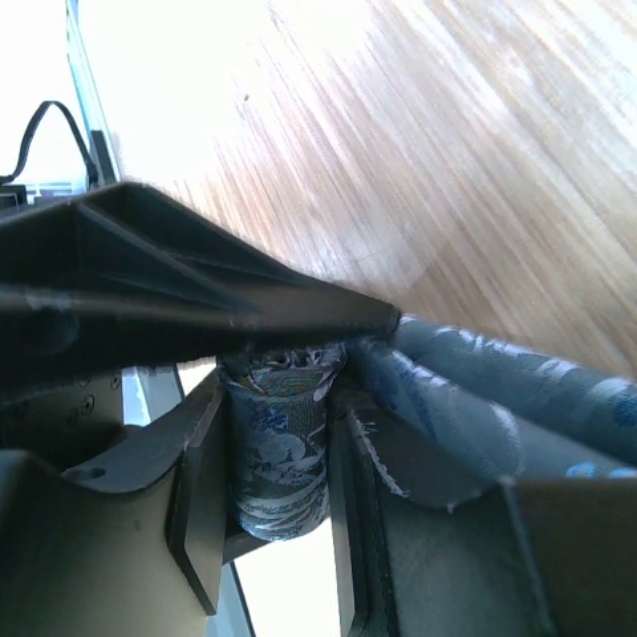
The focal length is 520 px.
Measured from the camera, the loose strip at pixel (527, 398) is 90 mm away.
